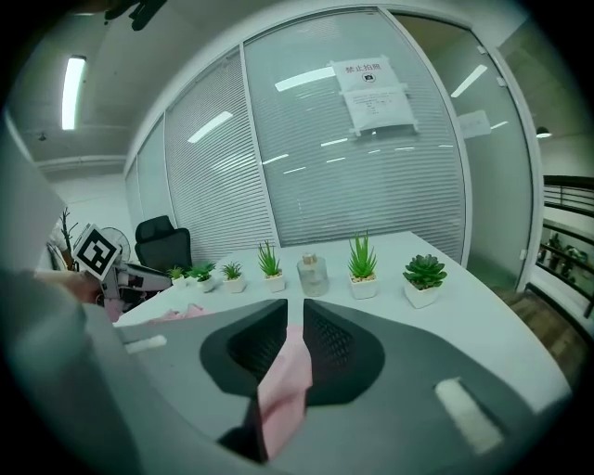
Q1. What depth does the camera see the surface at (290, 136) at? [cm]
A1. 66.9

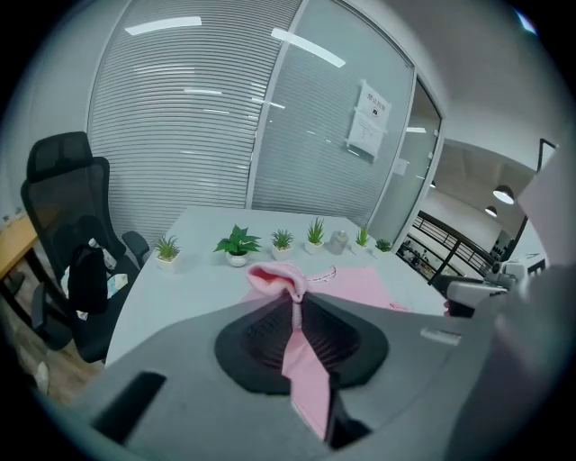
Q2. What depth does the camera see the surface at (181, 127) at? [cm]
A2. 44.5

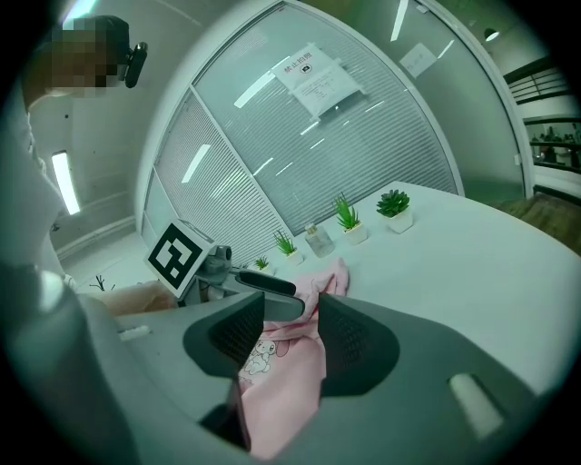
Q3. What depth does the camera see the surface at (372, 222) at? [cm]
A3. 37.9

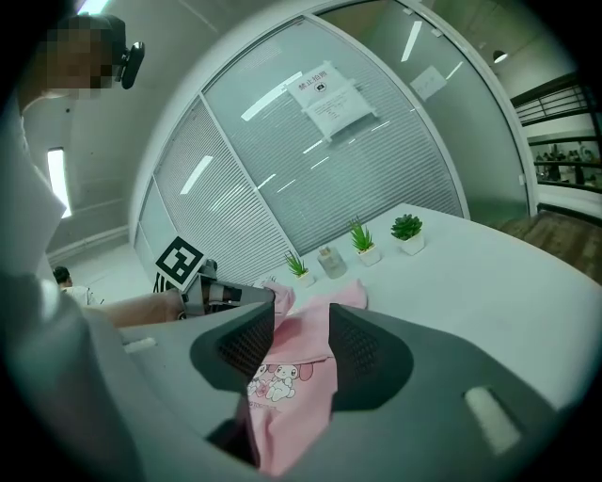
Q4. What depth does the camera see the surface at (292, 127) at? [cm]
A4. 72.8

